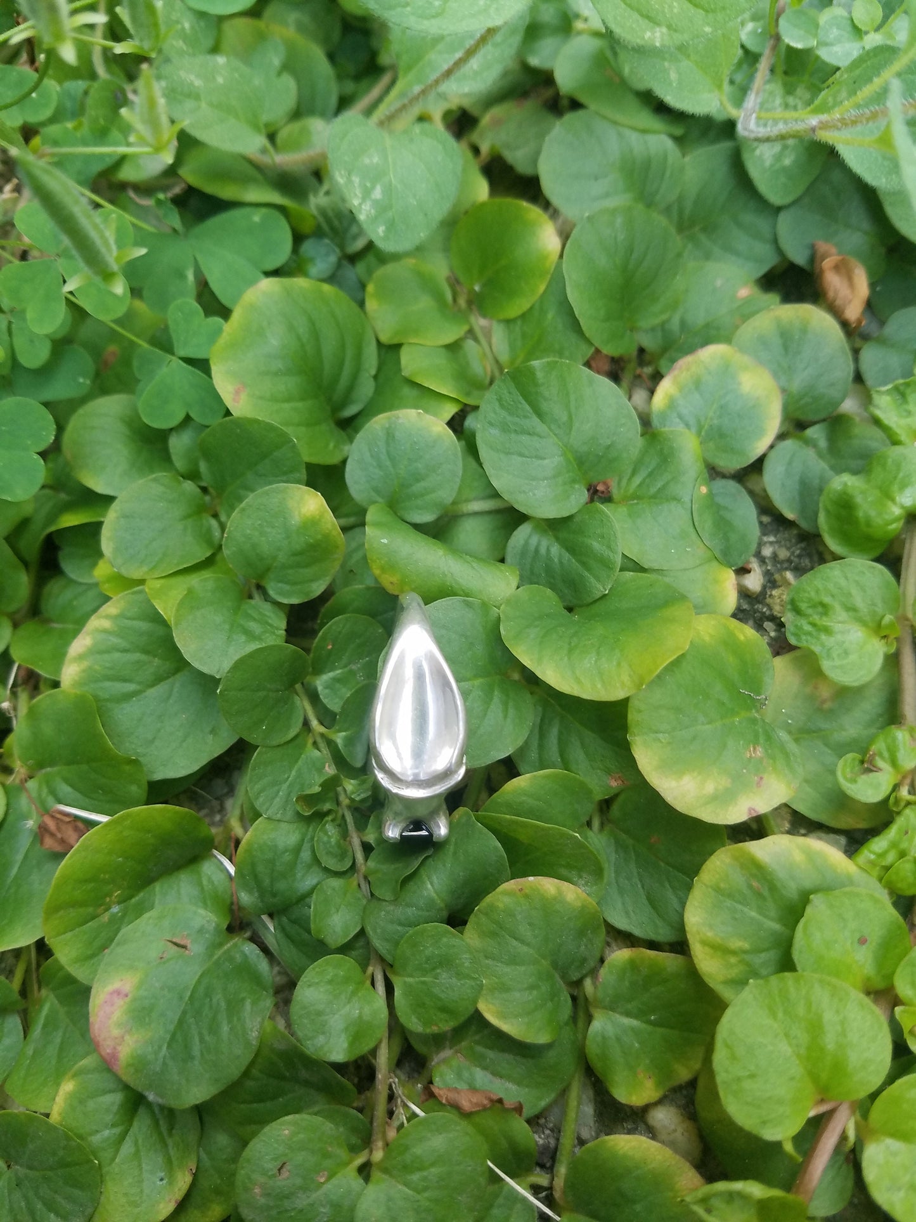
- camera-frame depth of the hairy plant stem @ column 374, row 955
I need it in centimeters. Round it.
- 12 centimetres
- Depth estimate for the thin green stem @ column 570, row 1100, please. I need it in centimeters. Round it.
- 12 centimetres
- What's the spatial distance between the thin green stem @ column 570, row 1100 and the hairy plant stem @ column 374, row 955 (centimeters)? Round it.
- 3 centimetres
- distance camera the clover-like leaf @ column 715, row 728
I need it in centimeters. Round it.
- 12 centimetres
